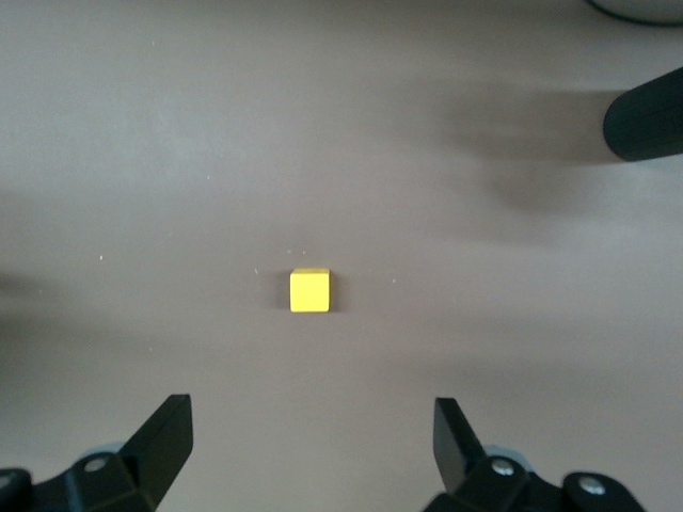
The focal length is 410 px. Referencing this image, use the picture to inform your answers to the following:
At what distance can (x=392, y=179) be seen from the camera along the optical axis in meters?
0.56

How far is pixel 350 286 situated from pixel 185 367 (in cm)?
26.8

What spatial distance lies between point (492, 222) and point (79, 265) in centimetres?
58.2

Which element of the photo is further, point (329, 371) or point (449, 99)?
point (329, 371)

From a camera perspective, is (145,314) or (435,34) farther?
(145,314)

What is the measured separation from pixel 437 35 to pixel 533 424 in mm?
564

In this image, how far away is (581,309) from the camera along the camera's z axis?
1.916 feet

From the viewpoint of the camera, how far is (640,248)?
0.57 meters

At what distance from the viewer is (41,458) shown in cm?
61.5

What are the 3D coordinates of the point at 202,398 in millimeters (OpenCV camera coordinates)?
(-208, 207, 603)

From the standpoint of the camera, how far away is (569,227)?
1.869 ft

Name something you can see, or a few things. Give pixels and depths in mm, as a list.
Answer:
- cube (310, 290): 533 mm

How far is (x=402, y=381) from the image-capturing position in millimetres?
598

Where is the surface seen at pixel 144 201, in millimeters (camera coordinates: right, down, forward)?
(-276, -78, 568)

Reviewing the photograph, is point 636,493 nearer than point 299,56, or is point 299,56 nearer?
point 299,56

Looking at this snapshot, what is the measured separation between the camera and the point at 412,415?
1.983ft

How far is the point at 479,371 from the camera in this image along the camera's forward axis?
596mm

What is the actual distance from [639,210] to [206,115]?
0.61 meters
